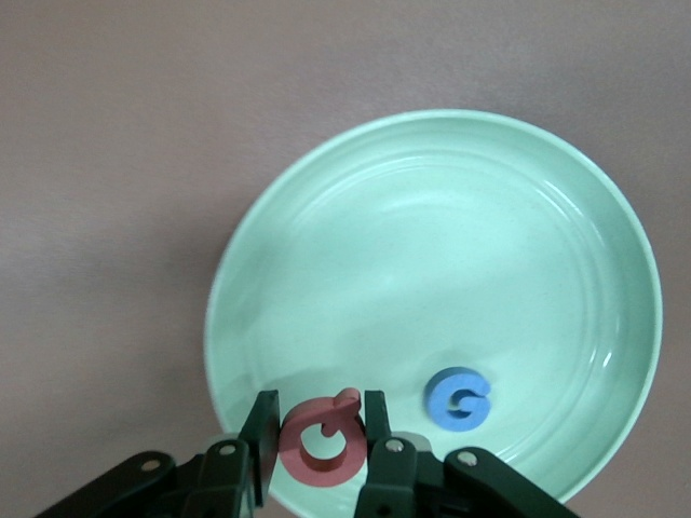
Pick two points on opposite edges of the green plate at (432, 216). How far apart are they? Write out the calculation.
Physical span: about 18.8 cm
Edges: (229, 246), (661, 336)
Span in the image = sqrt((661 - 229)^2 + (336 - 246)^2) = 441 px
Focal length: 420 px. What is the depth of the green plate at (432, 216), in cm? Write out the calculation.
Depth = focal length * physical span / span in the image = 420 * 18.8 / 441 = 17.9 cm
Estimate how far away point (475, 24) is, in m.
0.181
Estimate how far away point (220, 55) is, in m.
0.178
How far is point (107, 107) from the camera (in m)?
0.179
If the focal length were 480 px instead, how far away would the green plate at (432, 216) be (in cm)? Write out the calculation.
Depth = focal length * physical span / span in the image = 480 * 18.8 / 441 = 20.5 cm
